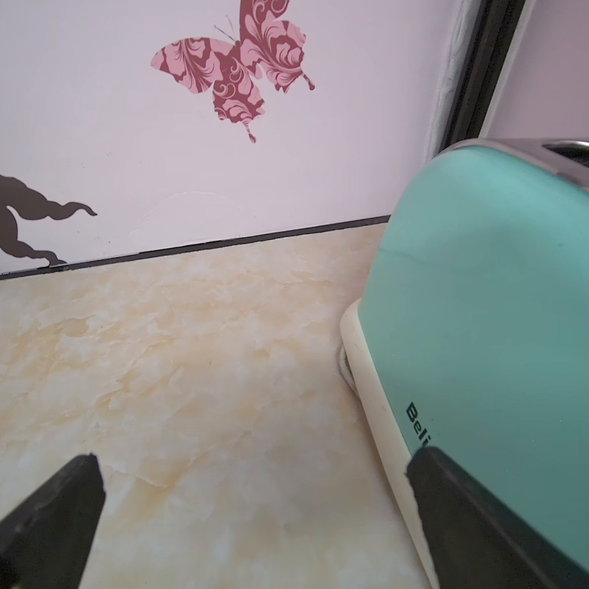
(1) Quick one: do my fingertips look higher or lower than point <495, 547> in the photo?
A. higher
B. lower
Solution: A.
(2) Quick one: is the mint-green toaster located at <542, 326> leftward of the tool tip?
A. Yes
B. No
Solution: B.
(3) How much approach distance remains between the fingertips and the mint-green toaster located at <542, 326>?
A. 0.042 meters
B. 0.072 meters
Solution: A.
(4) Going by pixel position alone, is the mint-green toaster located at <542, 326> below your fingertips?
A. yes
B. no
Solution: B.
